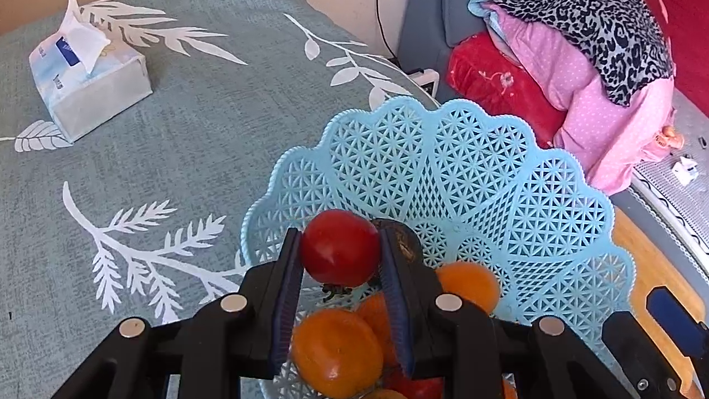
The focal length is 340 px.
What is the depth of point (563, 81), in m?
0.968
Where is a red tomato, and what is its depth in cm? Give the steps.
Position in the image: (339, 244)
Edge pixels: (335, 284), (345, 211)
Size in the image = sqrt((345 - 335)**2 + (284 - 211)**2) = 74 px
Real size ~ 2.5 cm
Depth = focal length * real size / size in the image = 340 * 2.5 / 74 = 11.5 cm
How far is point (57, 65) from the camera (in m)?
0.214
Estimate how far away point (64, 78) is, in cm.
20.1
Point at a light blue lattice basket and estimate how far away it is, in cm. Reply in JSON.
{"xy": [469, 178], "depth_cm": 21.8}
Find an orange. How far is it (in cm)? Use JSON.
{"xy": [336, 352], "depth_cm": 11.5}
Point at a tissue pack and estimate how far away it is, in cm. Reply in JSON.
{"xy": [88, 75], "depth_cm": 20.8}
